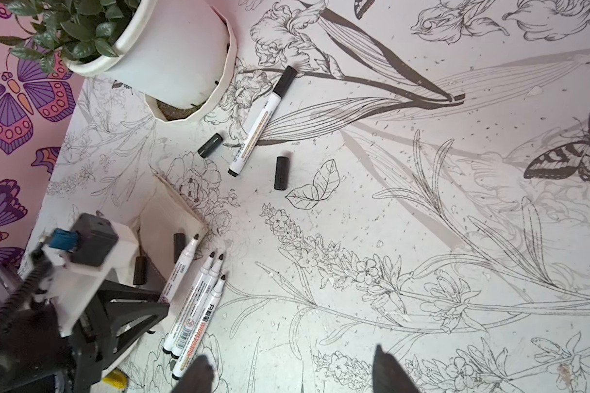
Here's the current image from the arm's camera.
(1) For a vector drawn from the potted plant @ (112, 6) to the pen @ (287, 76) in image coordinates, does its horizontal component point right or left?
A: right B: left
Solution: A
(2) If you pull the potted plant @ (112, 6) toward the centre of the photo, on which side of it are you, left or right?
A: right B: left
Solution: A
